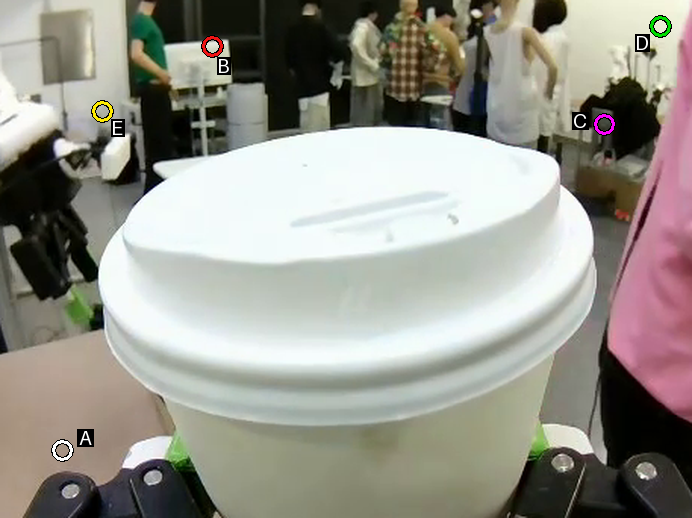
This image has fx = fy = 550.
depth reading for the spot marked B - 4.75 m.
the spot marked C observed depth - 3.98 m.
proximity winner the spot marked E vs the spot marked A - The spot marked A.
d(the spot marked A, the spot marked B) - 4.77 m.
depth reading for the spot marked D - 5.14 m.
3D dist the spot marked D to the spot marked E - 6.48 m.
